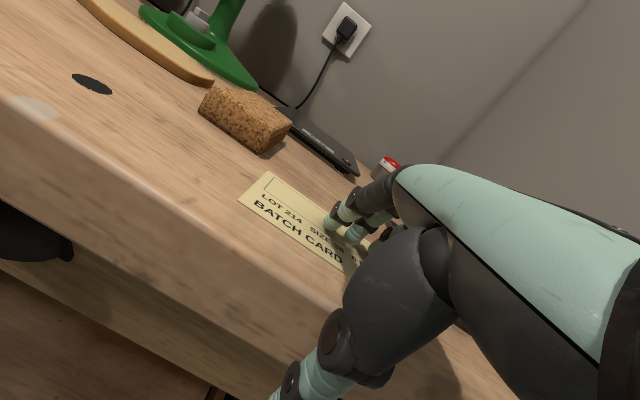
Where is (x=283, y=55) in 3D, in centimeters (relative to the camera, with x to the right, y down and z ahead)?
(-8.9, -35.3, 65.5)

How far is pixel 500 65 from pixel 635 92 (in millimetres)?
330

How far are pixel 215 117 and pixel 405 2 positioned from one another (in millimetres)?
604

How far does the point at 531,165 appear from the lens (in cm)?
43.4

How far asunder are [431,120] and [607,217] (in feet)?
1.480

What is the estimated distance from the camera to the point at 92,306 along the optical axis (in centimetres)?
21.3

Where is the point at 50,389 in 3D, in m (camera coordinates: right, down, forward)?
(-0.501, 0.352, 0.499)

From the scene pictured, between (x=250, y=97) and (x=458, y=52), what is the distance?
586 millimetres

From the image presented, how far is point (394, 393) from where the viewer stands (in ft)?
0.487

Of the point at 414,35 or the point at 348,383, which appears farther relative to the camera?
the point at 414,35

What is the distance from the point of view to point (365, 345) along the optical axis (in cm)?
8.1

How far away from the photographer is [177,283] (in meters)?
0.132

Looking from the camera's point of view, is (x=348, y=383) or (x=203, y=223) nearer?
(x=348, y=383)

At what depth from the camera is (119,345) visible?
2.029 ft

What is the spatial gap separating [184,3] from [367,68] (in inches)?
18.00

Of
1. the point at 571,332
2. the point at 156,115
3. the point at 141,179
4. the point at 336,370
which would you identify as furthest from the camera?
the point at 156,115

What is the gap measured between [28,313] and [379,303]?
822 millimetres

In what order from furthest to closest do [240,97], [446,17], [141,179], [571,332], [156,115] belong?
[446,17] → [240,97] → [156,115] → [141,179] → [571,332]

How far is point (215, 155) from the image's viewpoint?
7.28 inches

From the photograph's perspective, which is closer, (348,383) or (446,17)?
(348,383)

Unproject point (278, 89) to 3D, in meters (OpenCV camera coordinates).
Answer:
(-0.105, -0.281, 0.681)

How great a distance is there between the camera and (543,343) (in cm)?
4.4

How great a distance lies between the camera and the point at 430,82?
65.7 cm
